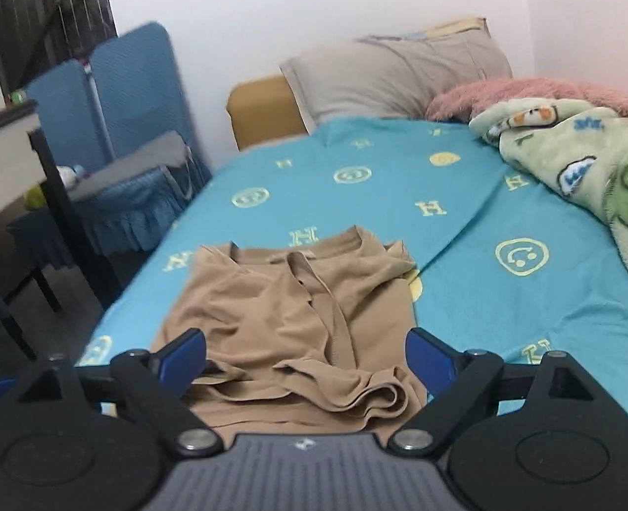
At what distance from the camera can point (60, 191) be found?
743 millimetres

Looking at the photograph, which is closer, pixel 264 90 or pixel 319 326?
pixel 319 326

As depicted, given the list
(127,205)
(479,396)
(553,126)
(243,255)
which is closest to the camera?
(479,396)

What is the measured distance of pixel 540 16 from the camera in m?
0.867

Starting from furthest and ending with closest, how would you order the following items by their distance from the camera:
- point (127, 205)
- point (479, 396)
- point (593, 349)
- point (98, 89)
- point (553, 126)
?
point (98, 89) > point (127, 205) > point (553, 126) > point (593, 349) > point (479, 396)

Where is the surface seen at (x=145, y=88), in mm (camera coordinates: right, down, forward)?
(-636, -628, 1189)

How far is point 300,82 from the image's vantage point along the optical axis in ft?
3.371

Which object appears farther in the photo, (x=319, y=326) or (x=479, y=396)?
(x=319, y=326)

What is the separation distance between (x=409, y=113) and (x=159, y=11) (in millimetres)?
986

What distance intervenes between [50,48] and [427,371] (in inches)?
77.08

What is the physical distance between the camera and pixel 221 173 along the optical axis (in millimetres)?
914

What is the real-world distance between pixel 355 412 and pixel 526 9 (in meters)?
1.389

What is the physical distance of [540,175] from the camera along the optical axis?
0.531m

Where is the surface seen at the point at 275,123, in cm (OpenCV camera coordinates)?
(-11.8, -41.1, 110.1)

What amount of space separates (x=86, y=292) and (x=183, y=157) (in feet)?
2.467

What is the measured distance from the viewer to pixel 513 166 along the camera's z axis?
0.613 metres

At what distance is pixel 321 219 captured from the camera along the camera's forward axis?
1.906 feet

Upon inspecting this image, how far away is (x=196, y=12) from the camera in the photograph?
1.067 m

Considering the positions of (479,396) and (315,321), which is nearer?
(479,396)

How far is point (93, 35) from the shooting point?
3.832 feet

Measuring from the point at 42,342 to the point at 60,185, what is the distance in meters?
0.743

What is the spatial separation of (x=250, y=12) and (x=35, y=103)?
0.782 meters

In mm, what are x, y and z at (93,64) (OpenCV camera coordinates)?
(-871, -754, 1128)
